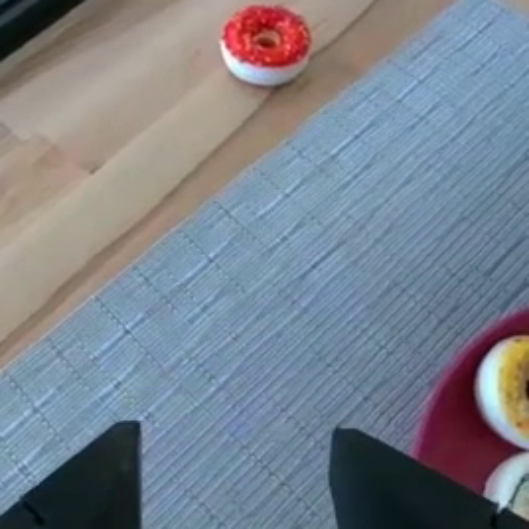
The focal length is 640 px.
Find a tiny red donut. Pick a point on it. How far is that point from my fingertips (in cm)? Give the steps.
Where the fingertips would meet: pixel (246, 453), depth ≈ 11.0 cm
Tiny red donut: pixel (267, 38), depth ≈ 35.1 cm
Ahead = object depth - fingertip depth = 35.1 - 11.0 = 24.1 cm
Right of the fingertips ≈ 3.4 cm
Down from the fingertips ≈ -18.7 cm
Total distance = sqrt(ahead^2 + right^2 + down^2) = sqrt(24.1^2 + 3.4^2 + (-18.7)^2) = 30.7 cm
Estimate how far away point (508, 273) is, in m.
0.31
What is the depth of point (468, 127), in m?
0.34
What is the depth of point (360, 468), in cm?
9.2
